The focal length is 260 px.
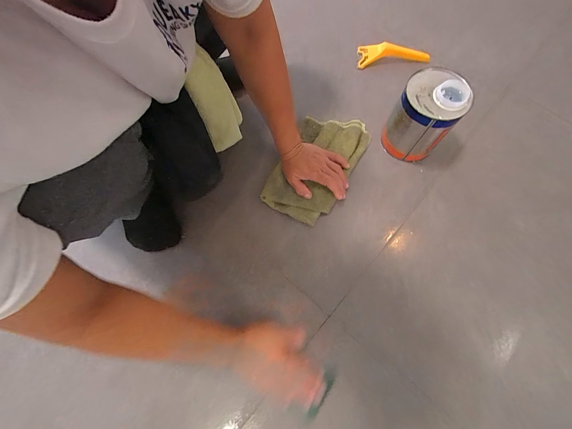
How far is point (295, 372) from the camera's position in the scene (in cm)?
38.8

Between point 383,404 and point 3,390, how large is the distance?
22.61 inches

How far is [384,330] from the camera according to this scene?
416 mm

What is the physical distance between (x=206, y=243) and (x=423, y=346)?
393 mm

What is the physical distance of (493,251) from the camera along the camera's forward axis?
43.2cm

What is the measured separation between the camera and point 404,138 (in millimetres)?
446

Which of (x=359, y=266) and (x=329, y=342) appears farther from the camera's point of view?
(x=359, y=266)

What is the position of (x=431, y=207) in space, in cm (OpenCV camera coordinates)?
(25.5, -1.3, 45.8)

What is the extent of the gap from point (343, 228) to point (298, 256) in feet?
0.318

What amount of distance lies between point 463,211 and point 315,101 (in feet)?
1.183

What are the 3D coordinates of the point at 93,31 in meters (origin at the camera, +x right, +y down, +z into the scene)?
(-0.115, -0.109, 0.155)

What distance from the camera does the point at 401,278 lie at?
0.436 m

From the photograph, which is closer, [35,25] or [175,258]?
[35,25]

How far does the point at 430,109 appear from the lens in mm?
391

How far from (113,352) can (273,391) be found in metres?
0.229

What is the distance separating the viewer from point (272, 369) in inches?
15.41

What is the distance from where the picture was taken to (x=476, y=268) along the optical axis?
0.423 meters

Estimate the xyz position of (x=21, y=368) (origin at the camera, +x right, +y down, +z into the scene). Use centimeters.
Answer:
(-41.0, 23.8, 40.2)

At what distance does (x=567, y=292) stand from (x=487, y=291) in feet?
0.374

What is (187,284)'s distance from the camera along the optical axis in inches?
17.10

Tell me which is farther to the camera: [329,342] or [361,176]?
[361,176]
